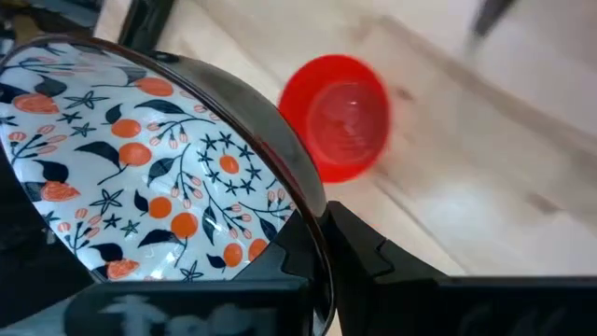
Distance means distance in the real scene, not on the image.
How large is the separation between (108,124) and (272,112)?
9.0cm

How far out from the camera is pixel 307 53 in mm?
344

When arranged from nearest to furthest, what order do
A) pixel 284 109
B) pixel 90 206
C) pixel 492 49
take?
pixel 90 206, pixel 492 49, pixel 284 109

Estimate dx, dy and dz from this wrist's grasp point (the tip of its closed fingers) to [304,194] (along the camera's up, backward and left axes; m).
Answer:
(0.011, 0.024, 0.009)

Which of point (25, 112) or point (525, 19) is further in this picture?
point (525, 19)

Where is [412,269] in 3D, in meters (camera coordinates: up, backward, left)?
(-0.021, -0.062, -0.024)

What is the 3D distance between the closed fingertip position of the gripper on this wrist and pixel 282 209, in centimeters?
3.3

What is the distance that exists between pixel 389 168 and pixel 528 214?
0.389ft

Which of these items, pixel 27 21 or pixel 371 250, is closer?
pixel 371 250

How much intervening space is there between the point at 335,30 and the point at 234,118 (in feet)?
0.943

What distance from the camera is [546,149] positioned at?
0.236 metres

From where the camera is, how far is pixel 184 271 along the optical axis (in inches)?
6.11

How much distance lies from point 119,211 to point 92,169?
2.4 cm

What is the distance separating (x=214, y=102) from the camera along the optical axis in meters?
0.076

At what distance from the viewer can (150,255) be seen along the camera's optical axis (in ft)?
0.514

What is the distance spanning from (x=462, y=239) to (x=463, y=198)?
37 mm

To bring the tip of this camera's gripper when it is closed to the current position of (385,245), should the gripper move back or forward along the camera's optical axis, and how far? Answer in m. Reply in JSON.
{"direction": "back", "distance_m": 0.037}

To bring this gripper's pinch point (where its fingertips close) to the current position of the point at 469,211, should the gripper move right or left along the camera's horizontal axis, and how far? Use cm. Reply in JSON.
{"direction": "right", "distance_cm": 14.2}

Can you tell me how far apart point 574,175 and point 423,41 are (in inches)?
6.41

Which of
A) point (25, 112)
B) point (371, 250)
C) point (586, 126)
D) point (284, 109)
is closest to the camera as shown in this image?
point (371, 250)

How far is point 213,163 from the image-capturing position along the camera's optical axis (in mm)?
147

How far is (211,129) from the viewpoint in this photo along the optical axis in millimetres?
140

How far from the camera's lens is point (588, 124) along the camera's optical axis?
22.2 cm

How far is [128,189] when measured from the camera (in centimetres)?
15.4

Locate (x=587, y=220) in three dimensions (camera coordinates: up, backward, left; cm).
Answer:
(-4.0, -22.5, -21.7)

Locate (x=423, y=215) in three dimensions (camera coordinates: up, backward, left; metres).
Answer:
(-0.045, -0.288, -0.120)

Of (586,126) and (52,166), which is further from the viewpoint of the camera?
(586,126)
